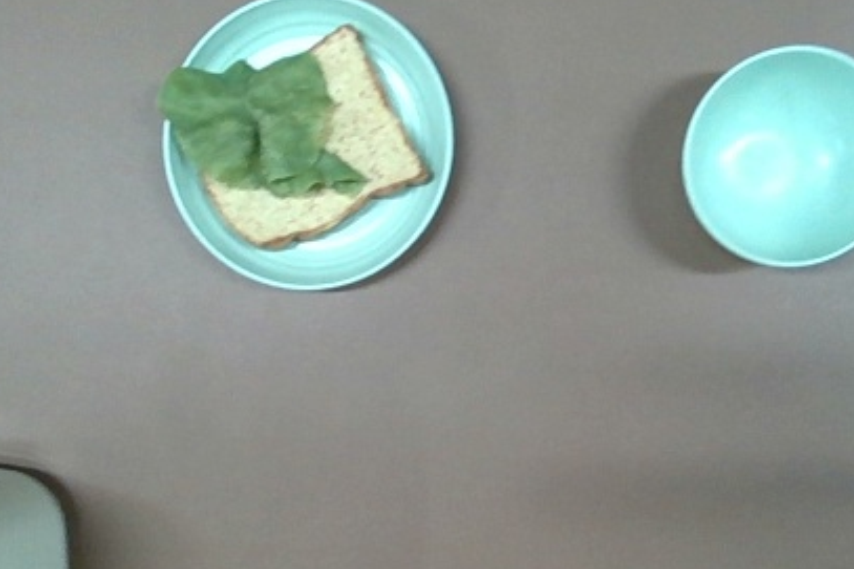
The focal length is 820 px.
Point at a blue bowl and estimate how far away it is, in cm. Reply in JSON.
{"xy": [796, 139], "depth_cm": 54.1}
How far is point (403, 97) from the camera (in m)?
0.559
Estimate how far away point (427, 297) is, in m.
0.582
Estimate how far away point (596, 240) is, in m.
0.569
